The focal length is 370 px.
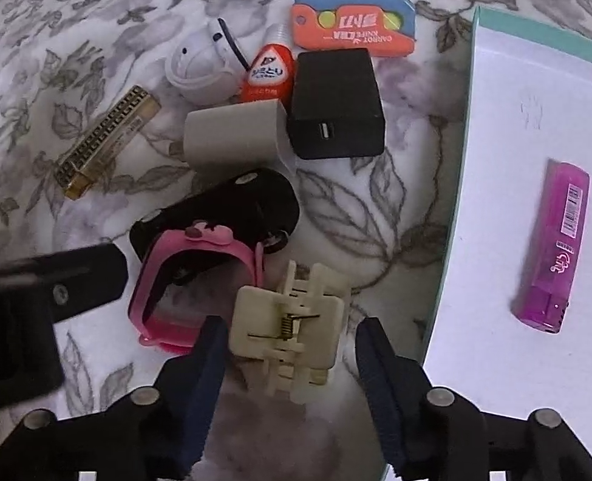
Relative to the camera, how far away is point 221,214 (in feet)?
0.490

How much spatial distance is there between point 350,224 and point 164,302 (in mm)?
96

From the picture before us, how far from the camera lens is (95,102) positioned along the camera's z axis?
0.763ft

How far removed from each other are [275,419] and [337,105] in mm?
139

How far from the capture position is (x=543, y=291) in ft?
0.428

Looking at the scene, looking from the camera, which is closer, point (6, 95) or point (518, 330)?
point (518, 330)

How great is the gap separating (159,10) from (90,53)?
7.1 centimetres

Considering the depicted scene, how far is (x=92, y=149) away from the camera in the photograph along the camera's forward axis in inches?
7.83

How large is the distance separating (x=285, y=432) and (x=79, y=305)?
0.100 meters

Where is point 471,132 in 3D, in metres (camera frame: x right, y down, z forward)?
(0.089, -0.054, 0.169)

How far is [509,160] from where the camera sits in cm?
16.1

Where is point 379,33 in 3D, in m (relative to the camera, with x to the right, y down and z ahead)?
(0.047, -0.113, 0.179)

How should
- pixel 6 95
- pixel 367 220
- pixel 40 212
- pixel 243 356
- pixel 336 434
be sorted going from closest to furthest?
pixel 243 356
pixel 336 434
pixel 367 220
pixel 40 212
pixel 6 95

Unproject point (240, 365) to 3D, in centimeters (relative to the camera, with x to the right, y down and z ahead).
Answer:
(-2.4, 5.5, 15.8)

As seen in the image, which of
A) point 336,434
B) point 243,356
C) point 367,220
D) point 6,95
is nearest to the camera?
point 243,356

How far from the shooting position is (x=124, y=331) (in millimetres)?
173

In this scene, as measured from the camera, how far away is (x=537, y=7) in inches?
7.46

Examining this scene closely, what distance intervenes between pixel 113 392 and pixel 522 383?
0.630 ft

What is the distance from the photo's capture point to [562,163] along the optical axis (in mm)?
145

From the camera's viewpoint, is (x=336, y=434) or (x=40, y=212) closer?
(x=336, y=434)

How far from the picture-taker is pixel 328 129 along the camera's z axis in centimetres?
16.1

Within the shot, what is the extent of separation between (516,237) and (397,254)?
0.187ft

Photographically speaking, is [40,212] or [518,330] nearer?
[518,330]
